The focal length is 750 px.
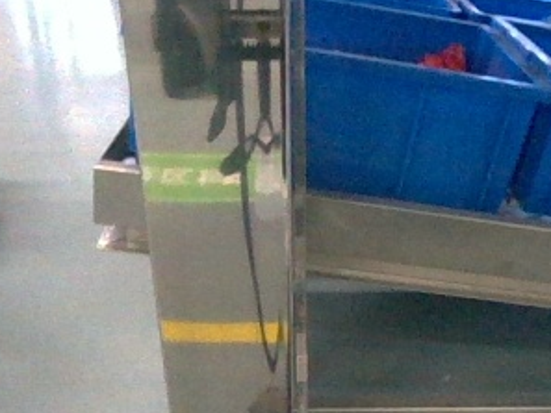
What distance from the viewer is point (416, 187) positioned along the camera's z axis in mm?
894

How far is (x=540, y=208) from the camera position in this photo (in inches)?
35.80

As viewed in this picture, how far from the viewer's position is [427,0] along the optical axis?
1451 mm

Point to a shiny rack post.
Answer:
(206, 295)

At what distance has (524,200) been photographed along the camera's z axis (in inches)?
35.86

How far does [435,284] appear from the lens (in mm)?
894

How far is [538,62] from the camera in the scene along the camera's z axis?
0.901m

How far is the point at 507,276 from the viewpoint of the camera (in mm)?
884
